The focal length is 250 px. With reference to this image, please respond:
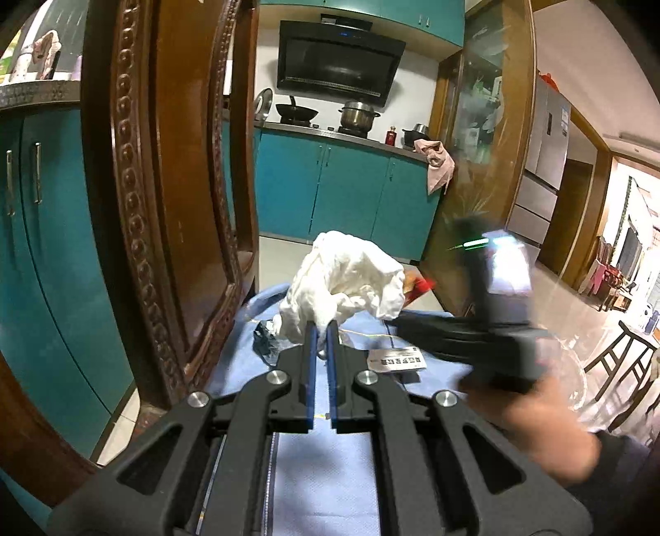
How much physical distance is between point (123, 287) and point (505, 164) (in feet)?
4.513

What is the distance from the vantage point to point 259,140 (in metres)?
1.411

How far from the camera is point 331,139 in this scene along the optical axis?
56.57 inches

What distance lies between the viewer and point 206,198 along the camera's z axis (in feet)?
0.704

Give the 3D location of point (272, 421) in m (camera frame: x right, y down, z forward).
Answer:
(-0.013, 0.044, 0.060)

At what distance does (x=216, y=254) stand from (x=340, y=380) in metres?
0.211

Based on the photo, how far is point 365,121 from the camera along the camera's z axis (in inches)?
60.68

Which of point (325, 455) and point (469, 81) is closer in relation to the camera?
point (325, 455)

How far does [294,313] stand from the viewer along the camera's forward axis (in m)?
0.127

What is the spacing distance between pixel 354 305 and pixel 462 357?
0.079 m

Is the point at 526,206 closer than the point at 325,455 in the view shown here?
No

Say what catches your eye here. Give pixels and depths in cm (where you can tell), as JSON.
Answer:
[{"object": "crumpled white paper tissue wad", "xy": [345, 285], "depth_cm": 13.3}, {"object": "blue woven tablecloth", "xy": [330, 487]}]

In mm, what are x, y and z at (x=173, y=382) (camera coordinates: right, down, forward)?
(-102, 81, 141)

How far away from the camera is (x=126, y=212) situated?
104 mm

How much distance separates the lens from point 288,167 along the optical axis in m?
1.525

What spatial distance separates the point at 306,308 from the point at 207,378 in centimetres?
14.4

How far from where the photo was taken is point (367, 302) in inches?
5.17

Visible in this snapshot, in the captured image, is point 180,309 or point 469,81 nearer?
point 180,309
